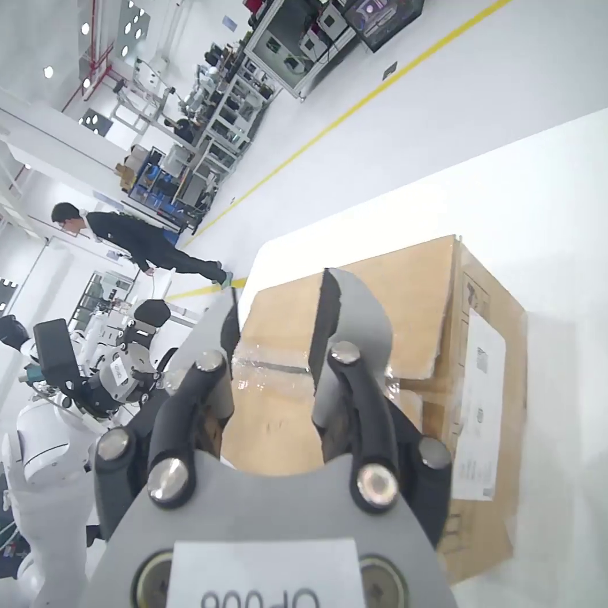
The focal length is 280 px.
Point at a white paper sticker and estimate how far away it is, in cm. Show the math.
Location: (477, 448)
Edges: (472, 500), (489, 324)
Apparent size = sqrt((489 - 472)^2 + (500 - 324)^2) = 177 px
True size ≈ 13.1 cm
Distance = focal length * true size / apparent size = 280 * 13.1 / 177 = 20.7 cm
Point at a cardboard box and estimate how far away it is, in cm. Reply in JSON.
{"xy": [429, 288], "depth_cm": 20.4}
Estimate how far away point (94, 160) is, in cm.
517.8
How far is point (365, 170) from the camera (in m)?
1.719
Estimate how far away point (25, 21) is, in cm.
367.4
